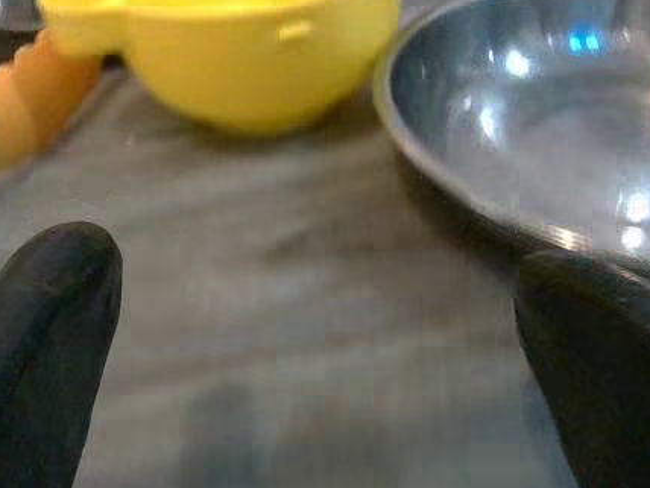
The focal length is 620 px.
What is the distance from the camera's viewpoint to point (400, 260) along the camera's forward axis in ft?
0.54

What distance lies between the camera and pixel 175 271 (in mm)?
167

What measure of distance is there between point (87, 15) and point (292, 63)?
67 millimetres

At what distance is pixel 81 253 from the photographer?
8.5cm

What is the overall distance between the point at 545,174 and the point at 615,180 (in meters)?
0.02

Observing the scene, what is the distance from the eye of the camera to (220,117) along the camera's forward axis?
0.672 feet

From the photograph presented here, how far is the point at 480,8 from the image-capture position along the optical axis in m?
0.22

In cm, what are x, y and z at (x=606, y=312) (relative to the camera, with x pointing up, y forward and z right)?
(-0.8, 7.9, 3.5)

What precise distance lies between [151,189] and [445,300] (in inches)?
3.96

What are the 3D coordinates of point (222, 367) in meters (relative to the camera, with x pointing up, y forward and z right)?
(-0.028, 0.143, -0.024)

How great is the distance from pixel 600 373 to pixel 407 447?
0.179 ft

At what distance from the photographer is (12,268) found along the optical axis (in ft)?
0.26

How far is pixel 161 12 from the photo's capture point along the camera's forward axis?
0.18 meters

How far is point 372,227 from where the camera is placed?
6.89 inches

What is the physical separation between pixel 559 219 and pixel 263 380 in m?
0.09

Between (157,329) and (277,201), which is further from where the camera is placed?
(277,201)

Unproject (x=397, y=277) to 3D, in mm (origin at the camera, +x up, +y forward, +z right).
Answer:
(-8, 160, 18)

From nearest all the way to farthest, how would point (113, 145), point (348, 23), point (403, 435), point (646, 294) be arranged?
point (646, 294) < point (403, 435) < point (348, 23) < point (113, 145)

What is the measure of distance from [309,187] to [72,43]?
0.305 feet

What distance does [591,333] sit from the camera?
0.270 feet

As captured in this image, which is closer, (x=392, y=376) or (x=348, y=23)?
(x=392, y=376)

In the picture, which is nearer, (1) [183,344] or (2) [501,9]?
(1) [183,344]

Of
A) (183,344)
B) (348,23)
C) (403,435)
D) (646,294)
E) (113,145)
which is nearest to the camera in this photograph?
(646,294)
